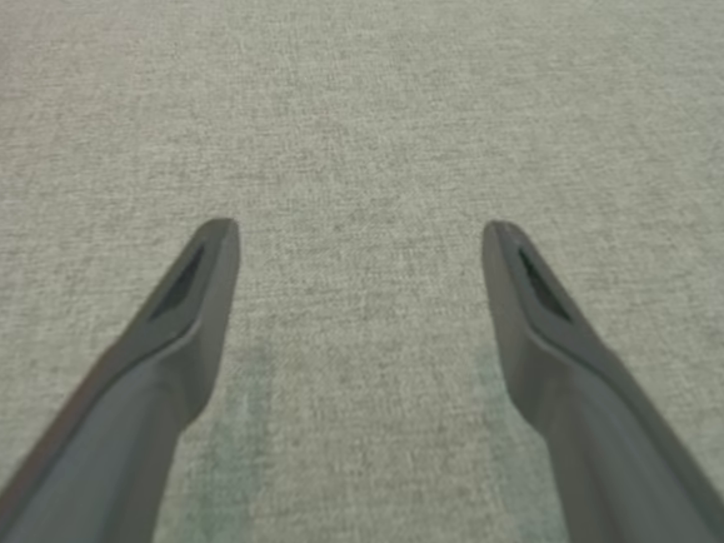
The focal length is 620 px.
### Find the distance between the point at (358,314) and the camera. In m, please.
0.129 m.

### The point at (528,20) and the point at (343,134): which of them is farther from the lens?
The point at (528,20).

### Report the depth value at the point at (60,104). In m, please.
0.176 m.

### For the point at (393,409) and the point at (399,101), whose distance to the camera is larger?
The point at (399,101).

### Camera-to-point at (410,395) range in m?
0.117 m.

